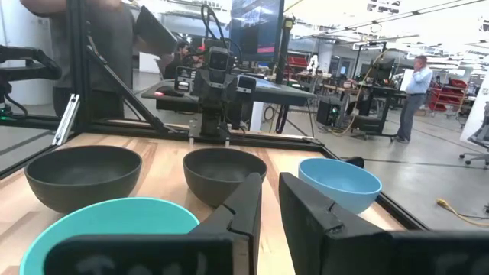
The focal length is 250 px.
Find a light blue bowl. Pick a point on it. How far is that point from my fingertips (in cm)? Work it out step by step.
Where the fingertips would meet: pixel (269, 180), depth ≈ 10.9 cm
Light blue bowl: pixel (348, 184), depth ≈ 50.4 cm
Ahead = object depth - fingertip depth = 50.4 - 10.9 = 39.5 cm
Right of the fingertips ≈ 20.0 cm
Down from the fingertips ≈ 7.5 cm
Straight-line distance = sqrt(ahead^2 + right^2 + down^2) = sqrt(39.5^2 + 20.0^2 + 7.5^2) = 44.9 cm
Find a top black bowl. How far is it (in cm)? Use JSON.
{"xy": [84, 176], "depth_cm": 41.4}
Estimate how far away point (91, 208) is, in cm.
26.8
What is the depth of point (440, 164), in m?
3.536
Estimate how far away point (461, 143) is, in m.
4.660
